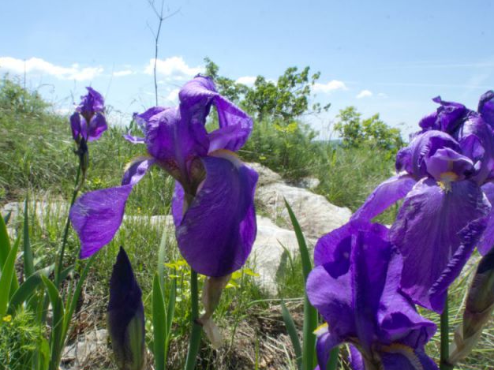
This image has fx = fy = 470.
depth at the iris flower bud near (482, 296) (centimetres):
21.1
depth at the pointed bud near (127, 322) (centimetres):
24.0
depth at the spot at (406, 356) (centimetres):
19.4
